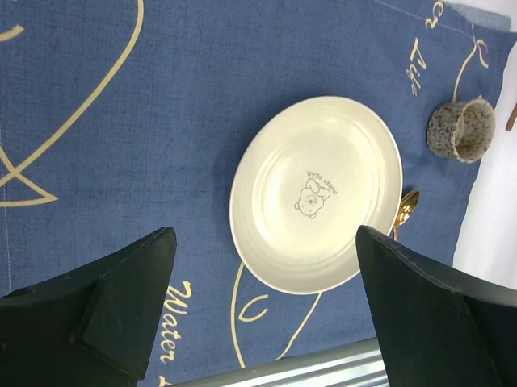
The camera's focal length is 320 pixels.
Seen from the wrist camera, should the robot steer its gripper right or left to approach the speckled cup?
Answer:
right
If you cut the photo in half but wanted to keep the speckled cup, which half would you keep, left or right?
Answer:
right
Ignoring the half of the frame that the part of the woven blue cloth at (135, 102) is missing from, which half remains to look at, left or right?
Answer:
left
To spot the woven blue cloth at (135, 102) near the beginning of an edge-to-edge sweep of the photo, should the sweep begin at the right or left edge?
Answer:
left
